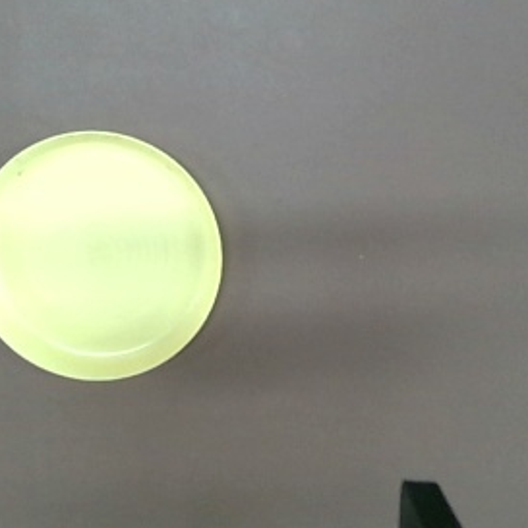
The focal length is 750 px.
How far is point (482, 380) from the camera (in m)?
0.58
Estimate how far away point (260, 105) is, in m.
0.55
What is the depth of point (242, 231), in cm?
56.1
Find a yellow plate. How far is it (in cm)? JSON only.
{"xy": [95, 240], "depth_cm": 55.8}
